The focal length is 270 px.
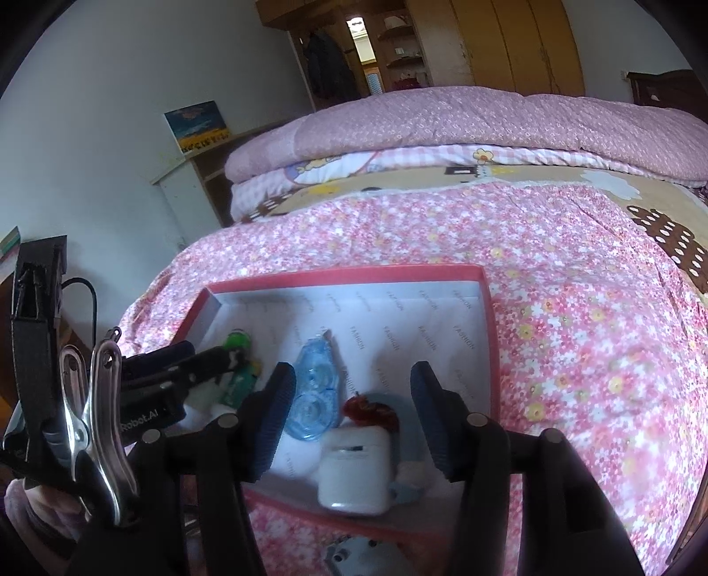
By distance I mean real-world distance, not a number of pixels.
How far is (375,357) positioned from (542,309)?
13.3 centimetres

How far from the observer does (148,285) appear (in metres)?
1.176

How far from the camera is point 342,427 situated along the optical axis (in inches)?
5.87

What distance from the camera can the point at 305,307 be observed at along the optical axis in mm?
244

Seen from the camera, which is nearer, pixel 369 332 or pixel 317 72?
pixel 369 332

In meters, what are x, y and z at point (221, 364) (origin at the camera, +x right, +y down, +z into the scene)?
(-0.092, 0.046, 0.169)

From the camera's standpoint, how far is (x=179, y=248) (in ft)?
4.487

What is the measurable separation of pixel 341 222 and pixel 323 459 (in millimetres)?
310

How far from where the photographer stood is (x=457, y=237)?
1.008 ft

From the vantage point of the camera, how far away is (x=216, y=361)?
0.543ft

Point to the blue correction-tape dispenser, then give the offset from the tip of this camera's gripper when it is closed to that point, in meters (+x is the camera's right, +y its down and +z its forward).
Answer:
(312,391), offset (-0.029, 0.025, 0.044)

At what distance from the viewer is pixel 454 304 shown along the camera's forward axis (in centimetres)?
19.9

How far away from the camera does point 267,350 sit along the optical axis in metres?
0.224

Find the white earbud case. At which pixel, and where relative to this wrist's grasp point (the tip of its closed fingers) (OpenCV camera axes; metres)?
(354, 469), offset (-0.001, 0.055, -0.003)

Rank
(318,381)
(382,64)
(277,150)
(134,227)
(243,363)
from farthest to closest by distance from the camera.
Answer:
(382,64), (134,227), (277,150), (243,363), (318,381)

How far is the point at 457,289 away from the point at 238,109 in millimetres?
2357

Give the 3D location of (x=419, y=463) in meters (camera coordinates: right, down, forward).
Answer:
(0.033, 0.085, 0.120)

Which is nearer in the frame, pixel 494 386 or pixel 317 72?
pixel 494 386

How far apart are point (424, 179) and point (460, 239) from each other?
29.7cm
